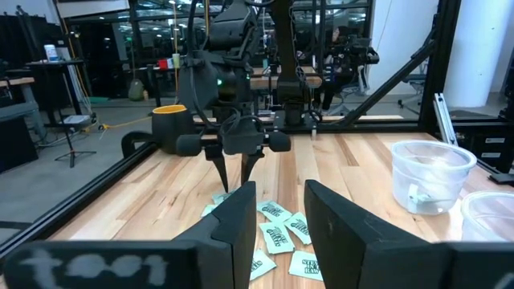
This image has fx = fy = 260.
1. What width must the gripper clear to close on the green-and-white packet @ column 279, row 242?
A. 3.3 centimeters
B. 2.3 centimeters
A
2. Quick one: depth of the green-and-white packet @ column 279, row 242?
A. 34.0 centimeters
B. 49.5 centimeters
A
